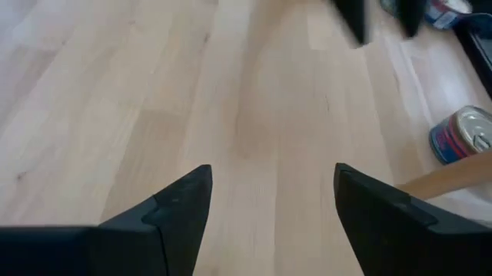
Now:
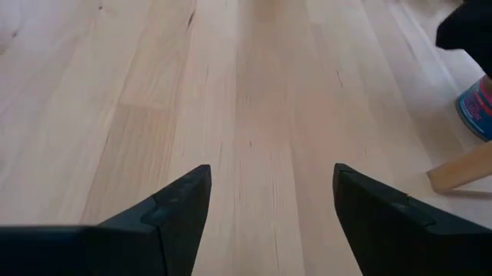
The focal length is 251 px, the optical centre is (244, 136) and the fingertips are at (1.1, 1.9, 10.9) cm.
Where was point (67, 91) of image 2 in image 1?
[101, 95]
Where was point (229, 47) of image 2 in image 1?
[236, 65]
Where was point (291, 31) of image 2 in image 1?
[293, 55]
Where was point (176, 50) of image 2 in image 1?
[192, 65]
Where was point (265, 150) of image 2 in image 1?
[256, 158]
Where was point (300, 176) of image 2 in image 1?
[282, 183]
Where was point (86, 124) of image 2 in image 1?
[115, 125]
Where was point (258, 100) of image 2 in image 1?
[255, 113]
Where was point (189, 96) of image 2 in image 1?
[199, 105]
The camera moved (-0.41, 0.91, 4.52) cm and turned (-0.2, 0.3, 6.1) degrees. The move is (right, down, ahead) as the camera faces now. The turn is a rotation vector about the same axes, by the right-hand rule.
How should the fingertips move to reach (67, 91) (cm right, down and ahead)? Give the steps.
Same point in image 1: (101, 95)
Lens distortion: small
Corrected for the turn = (101, 95) rotated by (0.2, -0.3, -6.1) degrees = (96, 110)
Parallax in x = 96 - 67 = 29 px
Pixels from centre = 96 - 244 = -148 px
Depth = (focal length * move right - pixels from centre * move ahead) / parallax = (251 * (-0.41) - (-148) * 4.52) / 29 = (-102.91 - (-668.96)) / 29 = 566.05 / 29 = 19.5 cm
Right of the camera ≈ -14.0 cm
Down from the camera ≈ -3.6 cm
Offset = (right, down, depth) - fingertips = (-14.0, -3.6, 19.5) - (1.1, 1.9, 10.9) = (-15.1, -5.5, 8.6) cm
Is that point where the fingertips would close? no
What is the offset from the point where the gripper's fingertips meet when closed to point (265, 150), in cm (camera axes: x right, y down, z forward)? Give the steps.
Same point in image 1: (256, 158)
Lens distortion: small
Corrected for the turn = (256, 158) rotated by (0.2, -0.3, -6.1) degrees = (257, 156)
Parallax in x = 257 - 265 = -8 px, too small to triangulate
Depth by eye ≈ 20.2 cm
Right of the camera = (x - centre x) * depth / focal length = (265 - 244) * 20.2 / 251 = 1.7 cm
Down from the camera = (y - centre y) * depth / focal length = (150 - 136) * 20.2 / 251 = 1.1 cm
Offset = (right, down, depth) - fingertips = (1.7, 1.1, 20.2) - (1.1, 1.9, 10.9) = (0.6, -0.8, 9.3) cm
Is that point where the fingertips would close? no
